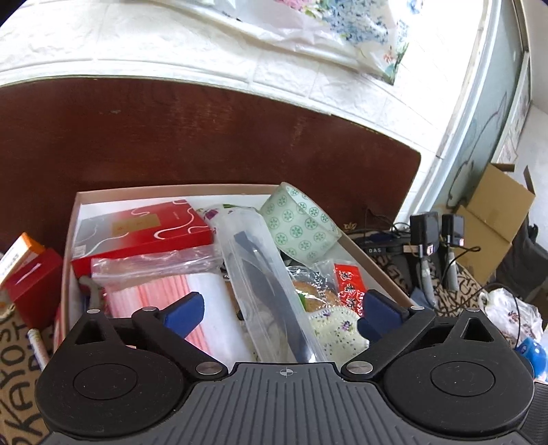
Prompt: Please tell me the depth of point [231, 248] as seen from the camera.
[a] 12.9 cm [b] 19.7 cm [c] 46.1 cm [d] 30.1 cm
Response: b

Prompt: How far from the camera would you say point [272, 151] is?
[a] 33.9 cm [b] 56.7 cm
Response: a

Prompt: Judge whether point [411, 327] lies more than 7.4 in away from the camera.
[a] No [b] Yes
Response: a

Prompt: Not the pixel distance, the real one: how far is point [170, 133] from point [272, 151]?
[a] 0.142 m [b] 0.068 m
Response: a

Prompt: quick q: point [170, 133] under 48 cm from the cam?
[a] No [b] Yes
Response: b

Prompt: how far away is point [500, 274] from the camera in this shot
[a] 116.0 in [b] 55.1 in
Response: b

